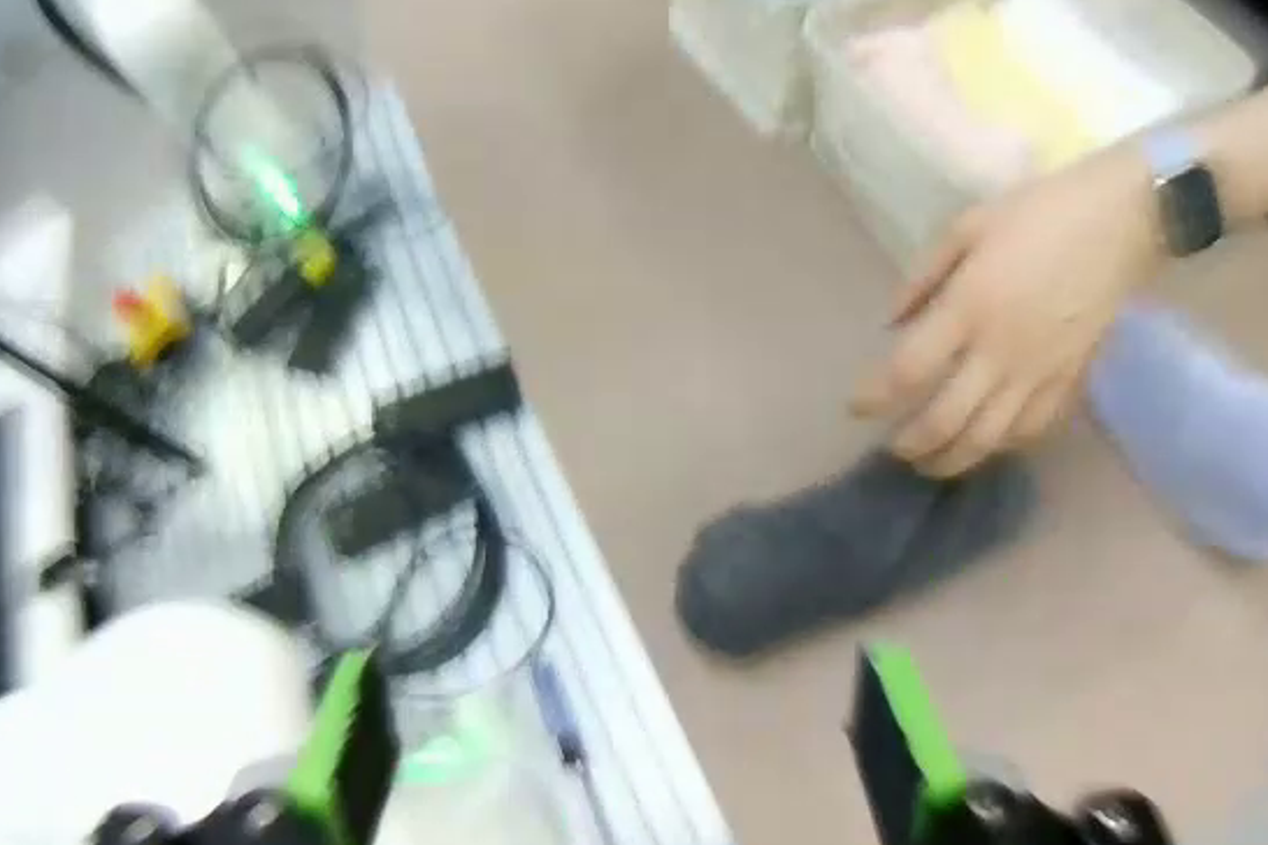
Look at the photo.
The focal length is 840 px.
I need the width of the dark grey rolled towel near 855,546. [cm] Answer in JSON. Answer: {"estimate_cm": 7.7}
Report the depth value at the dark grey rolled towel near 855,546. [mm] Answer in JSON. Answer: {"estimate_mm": 430}
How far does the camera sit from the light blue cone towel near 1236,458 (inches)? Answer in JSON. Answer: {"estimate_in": 14.4}
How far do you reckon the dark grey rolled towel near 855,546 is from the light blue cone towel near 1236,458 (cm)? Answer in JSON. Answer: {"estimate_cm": 21.8}
